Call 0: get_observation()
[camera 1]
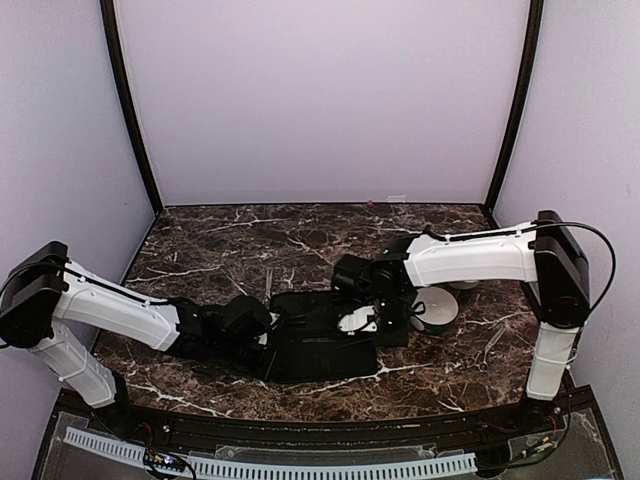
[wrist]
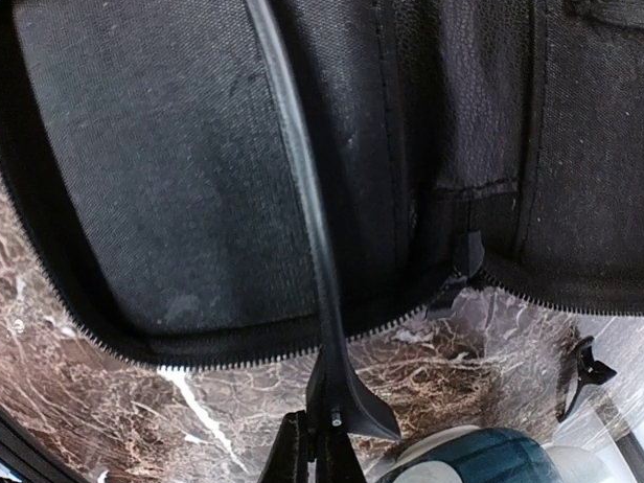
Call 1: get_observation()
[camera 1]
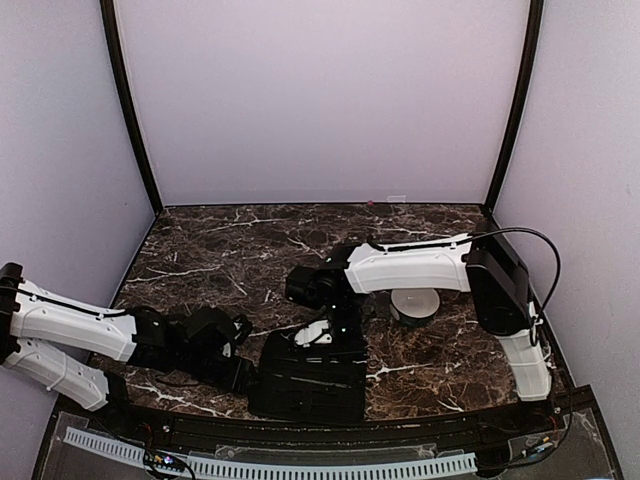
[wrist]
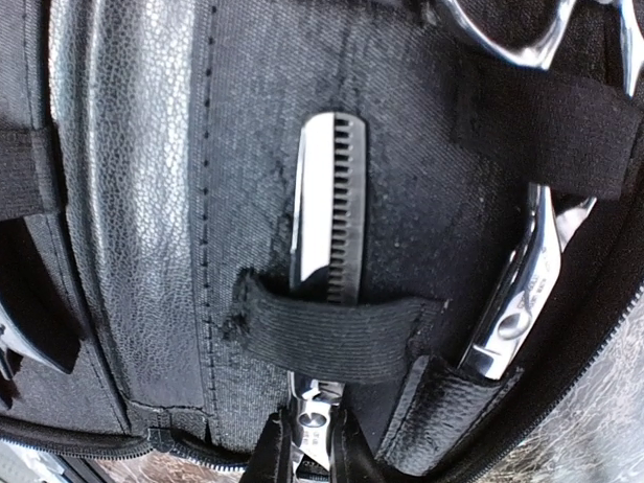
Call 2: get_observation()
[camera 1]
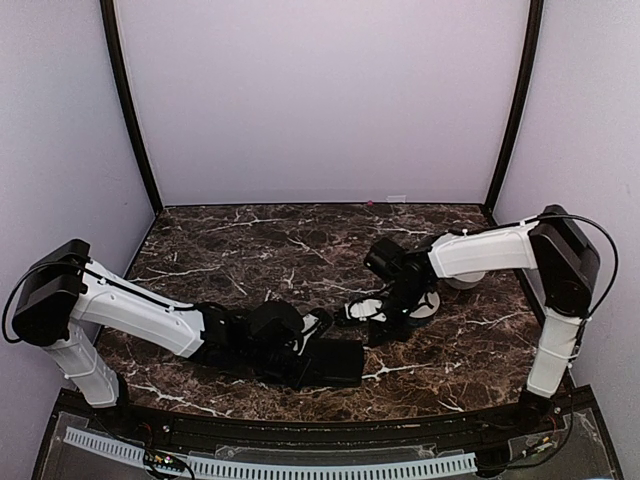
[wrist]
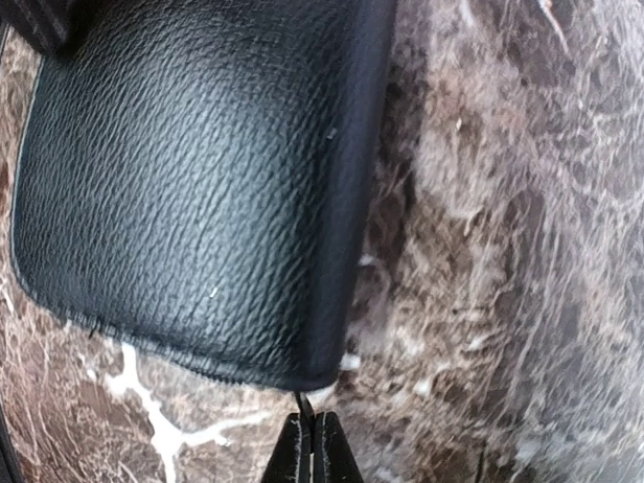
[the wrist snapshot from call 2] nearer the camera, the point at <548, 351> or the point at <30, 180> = point at <30, 180>
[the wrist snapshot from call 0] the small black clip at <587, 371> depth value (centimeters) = 15.4
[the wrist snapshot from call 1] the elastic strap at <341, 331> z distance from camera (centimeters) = 6.4
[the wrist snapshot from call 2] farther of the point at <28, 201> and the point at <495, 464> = point at <495, 464>
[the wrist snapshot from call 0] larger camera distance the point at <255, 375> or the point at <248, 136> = point at <255, 375>
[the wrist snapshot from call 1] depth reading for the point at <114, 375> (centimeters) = 9.1
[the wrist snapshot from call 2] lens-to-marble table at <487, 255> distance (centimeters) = 9.7
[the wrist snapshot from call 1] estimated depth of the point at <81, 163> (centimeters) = 5.9
